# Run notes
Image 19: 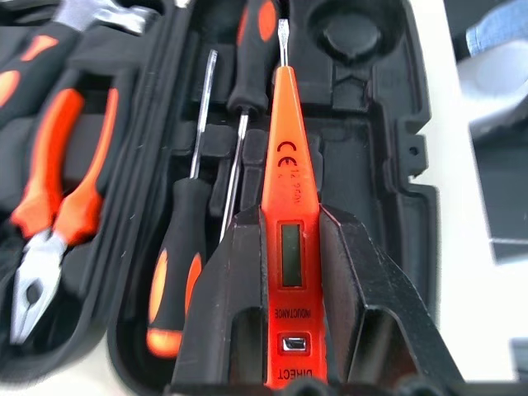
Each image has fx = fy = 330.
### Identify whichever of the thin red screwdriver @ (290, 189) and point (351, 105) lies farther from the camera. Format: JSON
{"estimate": "point (351, 105)"}

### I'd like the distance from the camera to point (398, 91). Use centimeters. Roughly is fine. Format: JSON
{"estimate_cm": 18}

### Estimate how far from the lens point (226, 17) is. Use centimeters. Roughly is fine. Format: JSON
{"estimate_cm": 22}

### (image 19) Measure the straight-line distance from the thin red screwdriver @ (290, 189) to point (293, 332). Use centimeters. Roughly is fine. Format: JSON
{"estimate_cm": 4}

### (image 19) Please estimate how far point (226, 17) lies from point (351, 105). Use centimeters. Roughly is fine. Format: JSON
{"estimate_cm": 10}

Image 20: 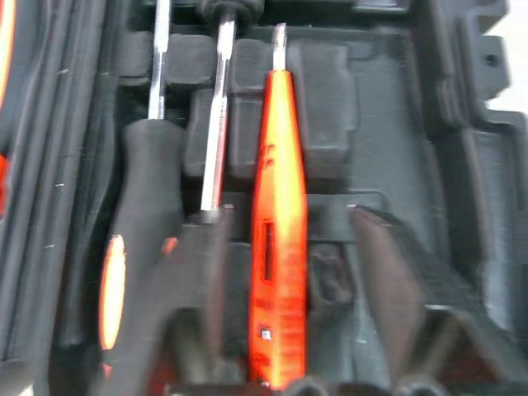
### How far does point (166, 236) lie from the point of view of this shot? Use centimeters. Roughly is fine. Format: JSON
{"estimate_cm": 10}

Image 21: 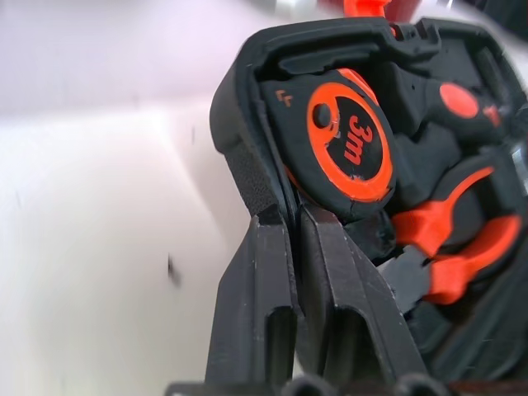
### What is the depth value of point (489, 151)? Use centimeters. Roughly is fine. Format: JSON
{"estimate_cm": 17}

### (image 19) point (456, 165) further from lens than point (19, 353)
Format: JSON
{"estimate": true}

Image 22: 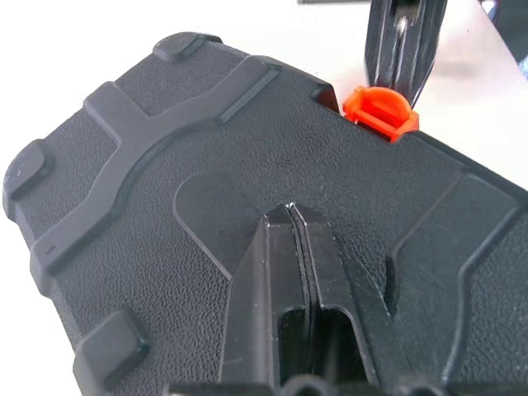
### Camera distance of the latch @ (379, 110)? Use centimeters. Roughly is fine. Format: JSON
{"estimate_cm": 13}

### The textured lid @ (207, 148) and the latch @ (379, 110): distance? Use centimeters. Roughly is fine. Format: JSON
{"estimate_cm": 7}

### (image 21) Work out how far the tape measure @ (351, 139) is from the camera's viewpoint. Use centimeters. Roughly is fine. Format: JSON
{"estimate_cm": 12}

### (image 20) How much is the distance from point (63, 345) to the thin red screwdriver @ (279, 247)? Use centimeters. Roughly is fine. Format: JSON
{"estimate_cm": 7}

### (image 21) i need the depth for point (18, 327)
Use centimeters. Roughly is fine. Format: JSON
{"estimate_cm": 11}

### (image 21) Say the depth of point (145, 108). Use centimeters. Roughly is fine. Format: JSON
{"estimate_cm": 20}

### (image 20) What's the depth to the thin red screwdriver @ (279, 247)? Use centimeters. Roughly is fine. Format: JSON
{"estimate_cm": 10}

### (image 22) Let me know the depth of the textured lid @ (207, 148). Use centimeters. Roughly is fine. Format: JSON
{"estimate_cm": 14}

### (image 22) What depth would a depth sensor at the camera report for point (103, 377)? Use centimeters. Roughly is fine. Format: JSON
{"estimate_cm": 10}

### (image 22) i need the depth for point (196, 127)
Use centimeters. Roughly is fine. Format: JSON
{"estimate_cm": 15}

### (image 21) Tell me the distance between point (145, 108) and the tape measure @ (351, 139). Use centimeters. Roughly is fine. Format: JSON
{"estimate_cm": 14}

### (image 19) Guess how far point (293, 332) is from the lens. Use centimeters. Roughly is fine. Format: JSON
{"estimate_cm": 9}

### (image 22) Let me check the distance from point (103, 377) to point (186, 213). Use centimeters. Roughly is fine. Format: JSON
{"estimate_cm": 6}

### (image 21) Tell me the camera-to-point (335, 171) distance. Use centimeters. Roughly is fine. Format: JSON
{"estimate_cm": 11}

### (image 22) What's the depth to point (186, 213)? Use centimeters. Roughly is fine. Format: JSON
{"estimate_cm": 12}

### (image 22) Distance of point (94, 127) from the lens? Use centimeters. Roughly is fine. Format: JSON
{"estimate_cm": 16}

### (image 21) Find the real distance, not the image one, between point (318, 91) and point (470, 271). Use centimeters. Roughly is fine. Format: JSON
{"estimate_cm": 8}

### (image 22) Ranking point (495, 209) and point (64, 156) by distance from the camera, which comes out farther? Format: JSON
{"estimate": "point (64, 156)"}

